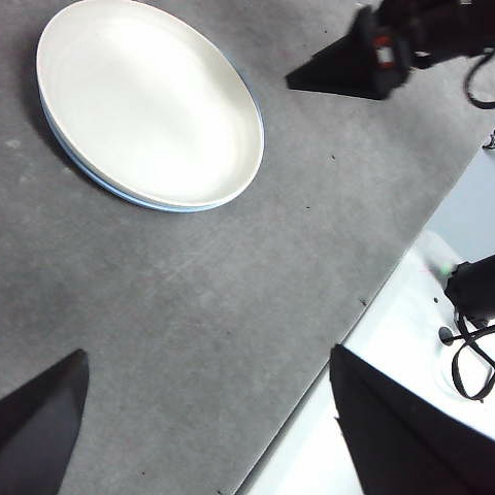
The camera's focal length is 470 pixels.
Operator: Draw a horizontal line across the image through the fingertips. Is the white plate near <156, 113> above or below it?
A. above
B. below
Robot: A.
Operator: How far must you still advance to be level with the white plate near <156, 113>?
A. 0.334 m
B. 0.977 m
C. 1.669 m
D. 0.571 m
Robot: A.
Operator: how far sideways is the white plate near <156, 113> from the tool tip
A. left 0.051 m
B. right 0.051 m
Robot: A.
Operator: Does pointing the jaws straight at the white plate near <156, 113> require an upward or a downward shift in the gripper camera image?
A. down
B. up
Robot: B.
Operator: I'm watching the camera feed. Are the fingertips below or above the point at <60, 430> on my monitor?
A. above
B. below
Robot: A.
